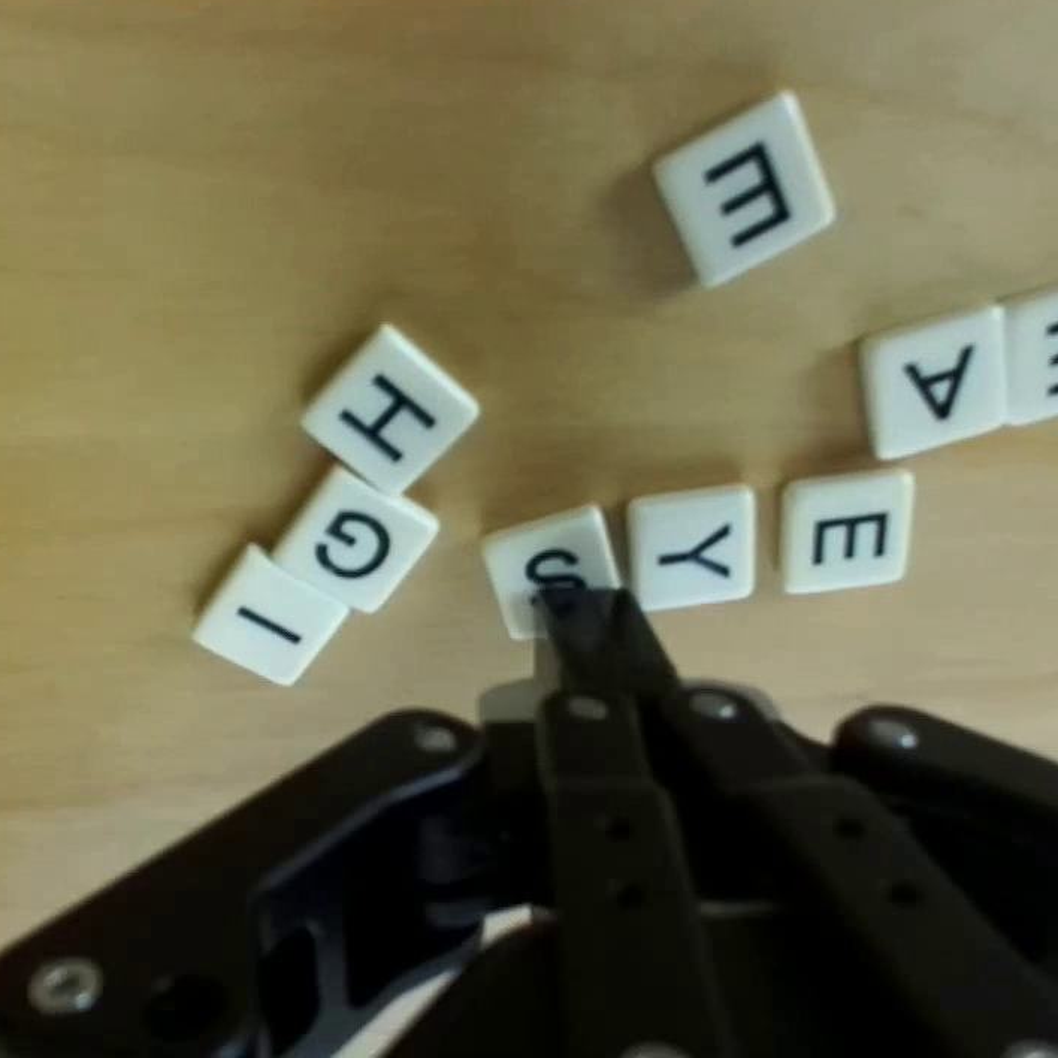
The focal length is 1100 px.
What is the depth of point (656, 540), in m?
0.166
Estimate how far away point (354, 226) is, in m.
0.145
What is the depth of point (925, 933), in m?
0.083
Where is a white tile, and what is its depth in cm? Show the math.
Position in the image: (744, 186)
Endpoints: (716, 128), (781, 253)
Span in pixels = sqrt((781 - 716)^2 + (253 - 128)^2) = 141 px
Actual span: about 1.9 cm
Distance from the camera = focal length * actual span / span in pixels = 1100 * 1.9 / 141 = 14.8 cm
